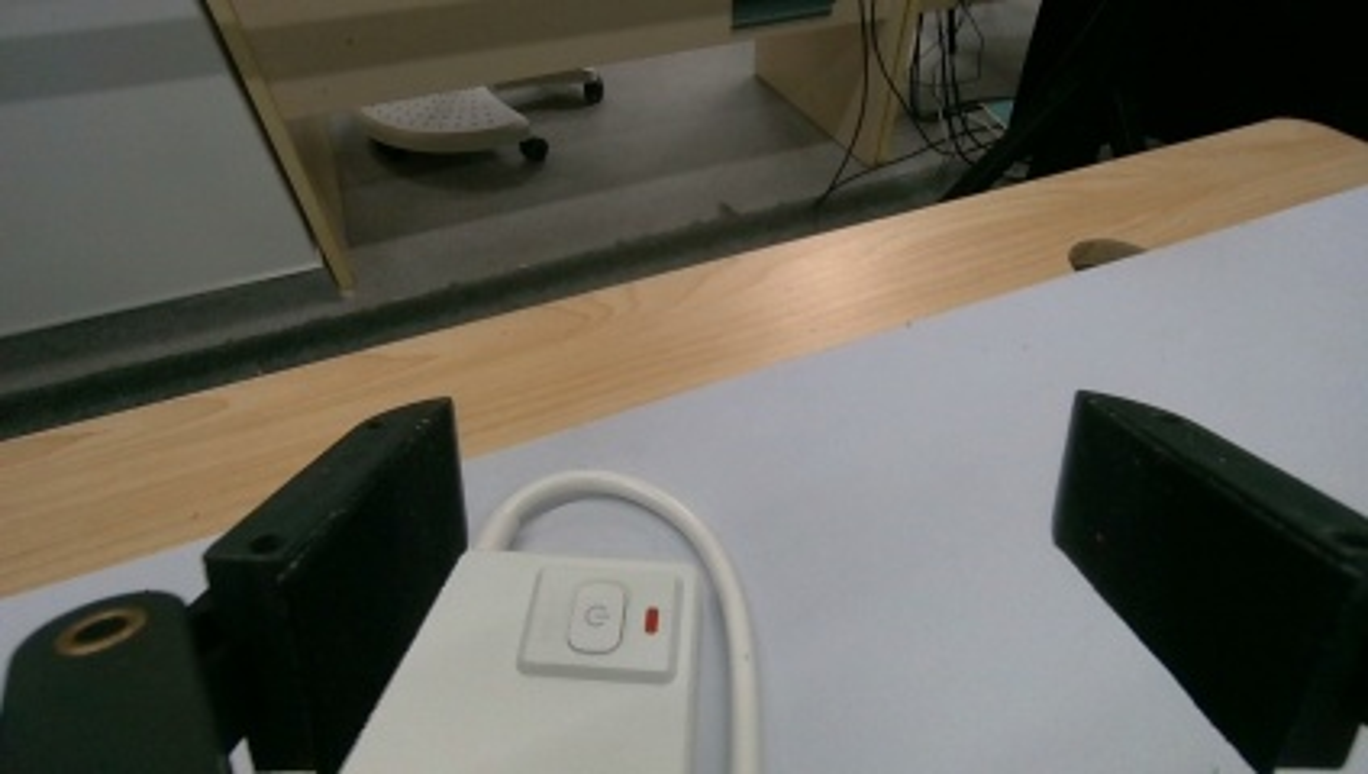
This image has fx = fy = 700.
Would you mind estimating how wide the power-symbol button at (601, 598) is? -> Approximately 1.3 centimetres
